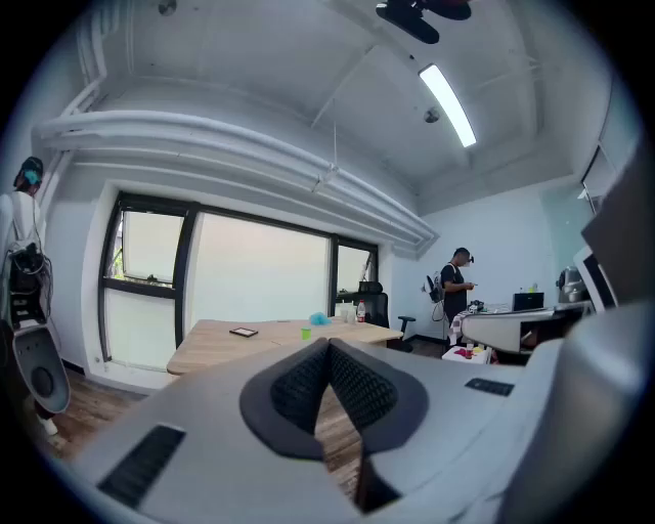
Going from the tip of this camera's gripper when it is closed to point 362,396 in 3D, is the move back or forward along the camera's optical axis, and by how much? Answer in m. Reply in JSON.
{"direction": "back", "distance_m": 0.043}

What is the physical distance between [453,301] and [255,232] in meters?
2.489

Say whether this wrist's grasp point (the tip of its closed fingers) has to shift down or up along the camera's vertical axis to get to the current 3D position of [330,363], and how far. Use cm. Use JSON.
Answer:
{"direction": "down", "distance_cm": 2.2}

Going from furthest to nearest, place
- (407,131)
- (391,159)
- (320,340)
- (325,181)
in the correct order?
1. (391,159)
2. (407,131)
3. (325,181)
4. (320,340)

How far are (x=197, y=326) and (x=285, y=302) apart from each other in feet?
3.158

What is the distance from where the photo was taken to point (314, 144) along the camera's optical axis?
1.599 meters

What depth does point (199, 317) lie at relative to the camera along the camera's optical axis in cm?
116.4

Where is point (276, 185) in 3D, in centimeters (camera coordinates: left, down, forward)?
(48.1, -72.1, 137.1)

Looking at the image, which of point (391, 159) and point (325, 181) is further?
point (391, 159)

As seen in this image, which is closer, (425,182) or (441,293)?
(441,293)

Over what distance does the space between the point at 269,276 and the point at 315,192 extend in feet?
3.268

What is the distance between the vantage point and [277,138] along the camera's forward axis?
4.408ft

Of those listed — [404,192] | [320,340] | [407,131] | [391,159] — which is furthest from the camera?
[404,192]

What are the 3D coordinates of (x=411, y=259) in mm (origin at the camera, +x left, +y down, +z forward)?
(-1647, -17, 2773)

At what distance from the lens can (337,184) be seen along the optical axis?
1.378 metres

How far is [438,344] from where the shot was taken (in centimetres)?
216.6

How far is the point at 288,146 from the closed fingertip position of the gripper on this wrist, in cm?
121.1

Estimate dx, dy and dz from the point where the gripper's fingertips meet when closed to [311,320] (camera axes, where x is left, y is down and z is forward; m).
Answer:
(0.136, 0.459, 1.144)

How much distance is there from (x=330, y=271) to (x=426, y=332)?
2.240m

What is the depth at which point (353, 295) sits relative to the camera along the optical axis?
6.088 ft

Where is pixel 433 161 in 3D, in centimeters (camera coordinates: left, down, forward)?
(-190.6, -177.7, 216.3)

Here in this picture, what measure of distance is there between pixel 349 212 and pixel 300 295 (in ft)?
3.892

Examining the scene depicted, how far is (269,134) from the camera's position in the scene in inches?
50.90

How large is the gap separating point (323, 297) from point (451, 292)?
5.401ft

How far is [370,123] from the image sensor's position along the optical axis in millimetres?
1659

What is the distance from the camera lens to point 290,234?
1.795 meters

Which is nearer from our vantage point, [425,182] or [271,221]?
[271,221]
